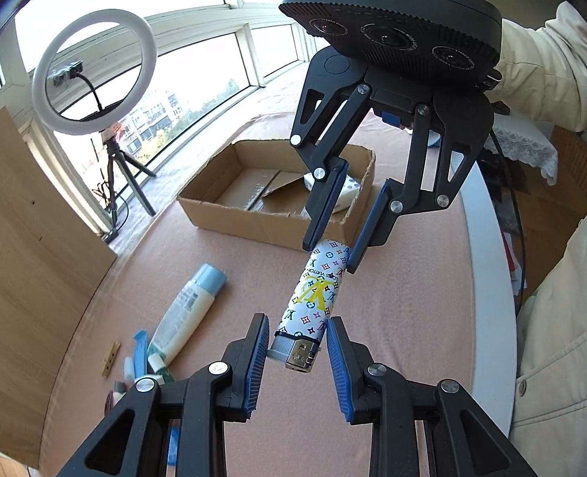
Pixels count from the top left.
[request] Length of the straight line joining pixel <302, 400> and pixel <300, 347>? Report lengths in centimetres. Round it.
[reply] 13 cm.
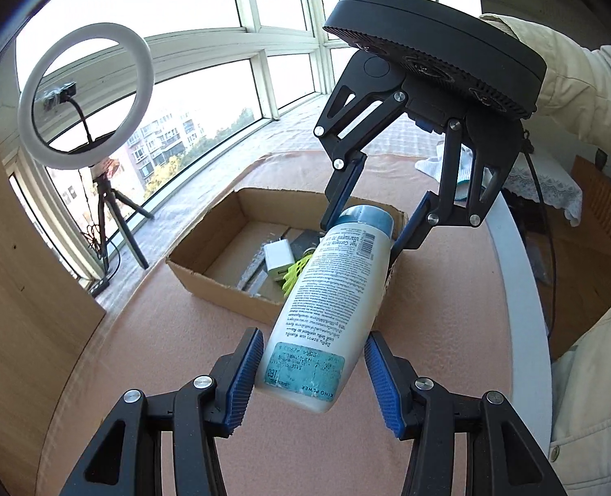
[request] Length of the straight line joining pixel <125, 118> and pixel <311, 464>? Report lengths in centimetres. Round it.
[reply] 53 cm.
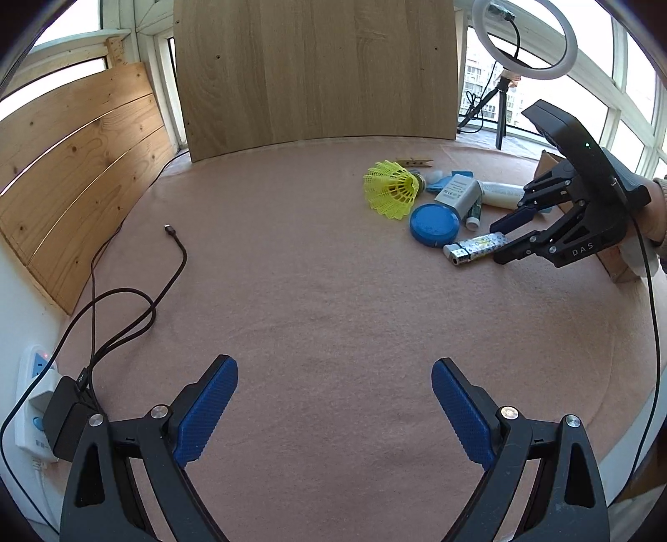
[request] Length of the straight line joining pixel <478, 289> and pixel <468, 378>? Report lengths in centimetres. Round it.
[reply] 8 cm.
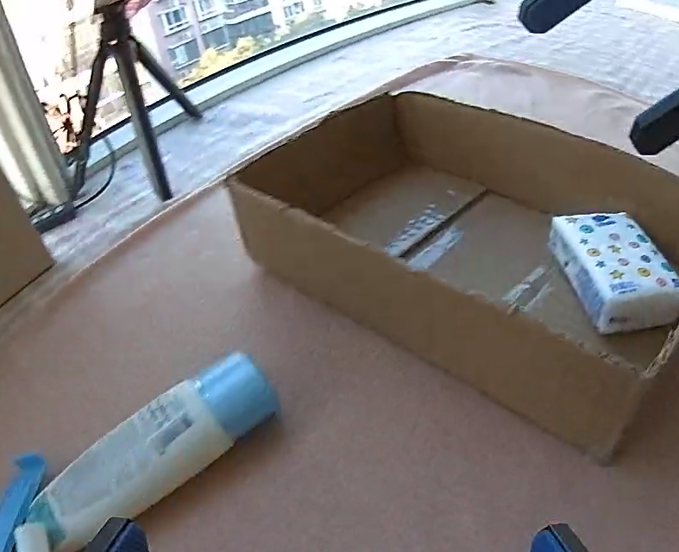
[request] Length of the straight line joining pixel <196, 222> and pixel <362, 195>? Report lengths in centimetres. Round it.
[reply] 13 cm.
